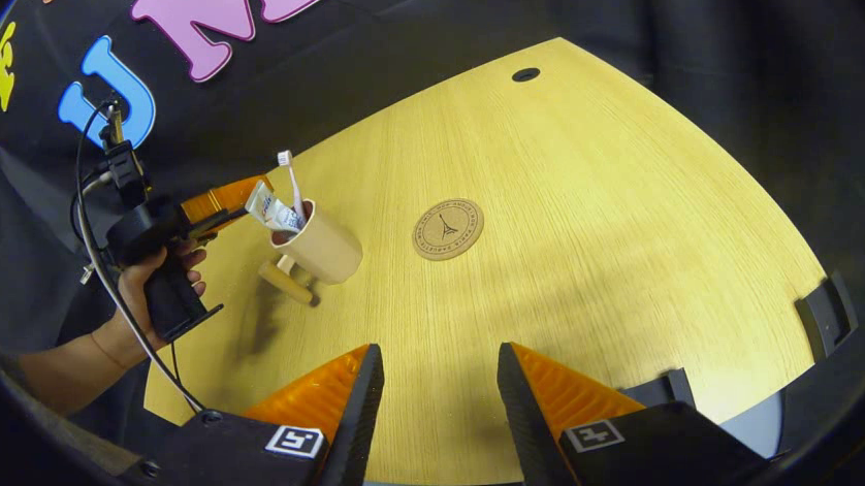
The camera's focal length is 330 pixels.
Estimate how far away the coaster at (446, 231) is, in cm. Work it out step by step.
Physical size ≈ 8.7 cm
Opposite edges: (414, 246), (482, 212)
Size in pixels = √((482 − 414)² + (246 − 212)²) = 76 px
Depth = focal length × physical size ÷ size in pixels = 330 × 8.7 ÷ 76 = 37.8 cm
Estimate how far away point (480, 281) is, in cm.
29.5
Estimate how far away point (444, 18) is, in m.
0.555
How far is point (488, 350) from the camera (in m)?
0.239
